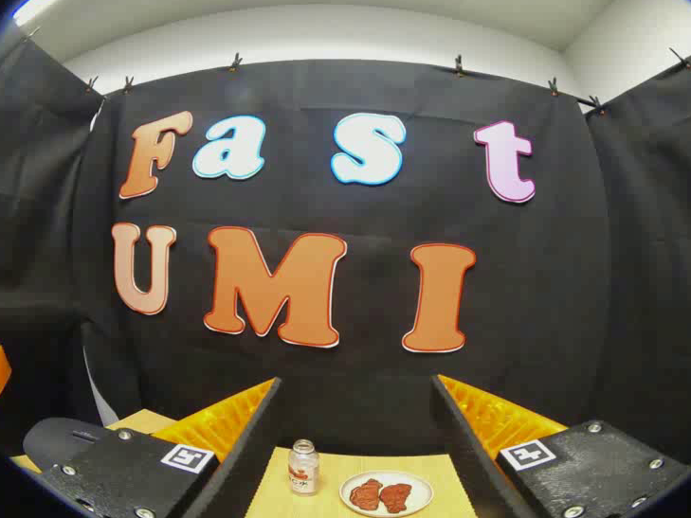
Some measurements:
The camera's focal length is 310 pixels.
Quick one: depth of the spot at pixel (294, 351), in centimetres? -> 72.5 centimetres
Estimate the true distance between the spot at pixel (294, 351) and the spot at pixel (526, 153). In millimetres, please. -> 905 millimetres
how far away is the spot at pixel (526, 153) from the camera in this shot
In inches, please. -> 29.1 inches
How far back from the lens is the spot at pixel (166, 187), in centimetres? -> 76.3 centimetres
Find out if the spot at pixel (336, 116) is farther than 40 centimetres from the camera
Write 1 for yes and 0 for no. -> 1
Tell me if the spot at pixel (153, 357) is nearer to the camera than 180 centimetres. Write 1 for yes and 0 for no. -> 1
